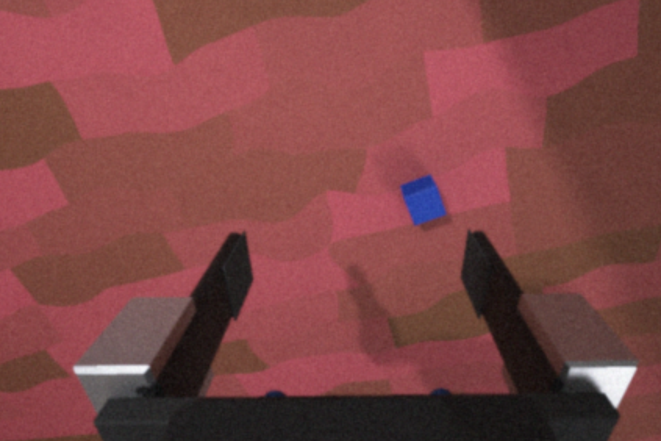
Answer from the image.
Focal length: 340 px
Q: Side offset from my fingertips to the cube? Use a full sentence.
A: Measured left/right from the fingertips, the cube sits 4.1 centimetres right.
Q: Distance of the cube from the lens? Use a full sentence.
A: Along the camera's viewing axis, the cube is 21.1 centimetres out.
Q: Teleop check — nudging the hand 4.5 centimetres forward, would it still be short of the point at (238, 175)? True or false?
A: true
